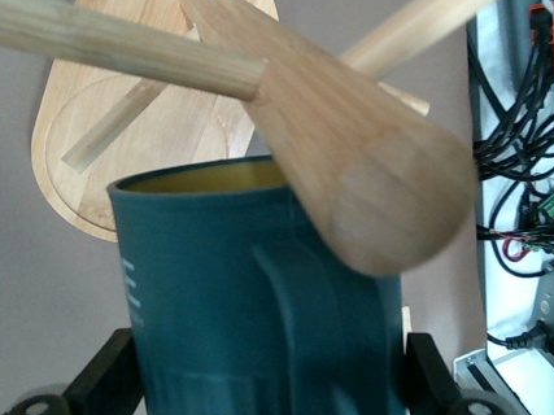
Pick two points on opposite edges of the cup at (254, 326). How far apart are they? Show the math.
Real span ≈ 6.8 cm
Edge pixels: (136, 347), (400, 302)
Apparent span = √((400 − 136)² + (347 − 302)²) = 268 px
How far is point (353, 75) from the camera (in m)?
0.110
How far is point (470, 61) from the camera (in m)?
0.408
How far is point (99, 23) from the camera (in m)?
0.091
